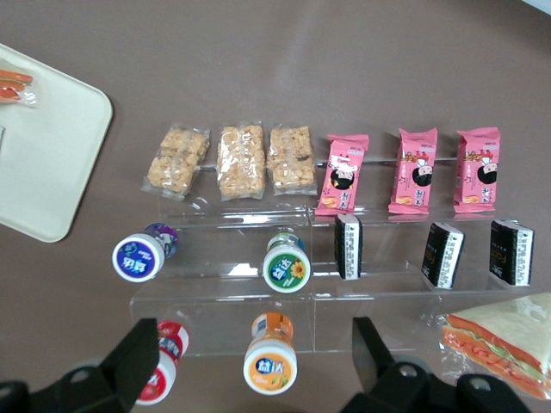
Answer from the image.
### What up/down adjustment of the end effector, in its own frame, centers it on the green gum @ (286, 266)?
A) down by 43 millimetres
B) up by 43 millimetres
A

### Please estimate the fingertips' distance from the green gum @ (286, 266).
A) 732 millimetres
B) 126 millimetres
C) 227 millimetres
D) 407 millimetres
C

